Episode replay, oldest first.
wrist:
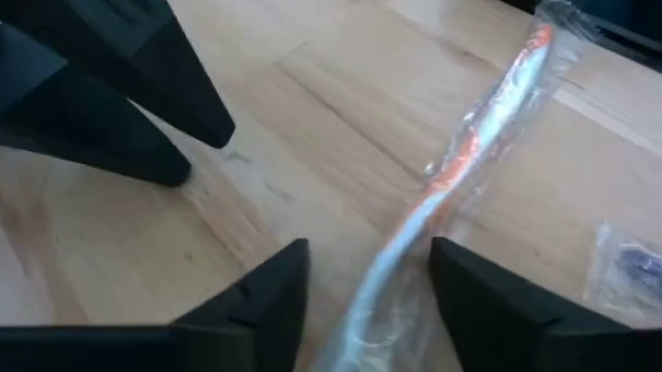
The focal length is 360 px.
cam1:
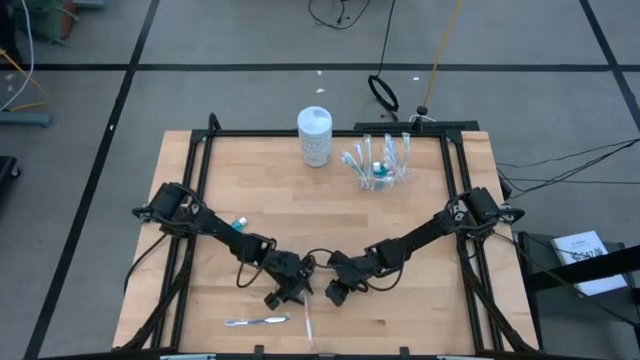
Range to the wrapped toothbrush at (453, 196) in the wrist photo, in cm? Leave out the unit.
11.1
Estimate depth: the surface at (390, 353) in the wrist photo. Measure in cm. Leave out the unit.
9.1
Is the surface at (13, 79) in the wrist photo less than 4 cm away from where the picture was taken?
nope
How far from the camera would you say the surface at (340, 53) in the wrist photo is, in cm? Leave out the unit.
14.1
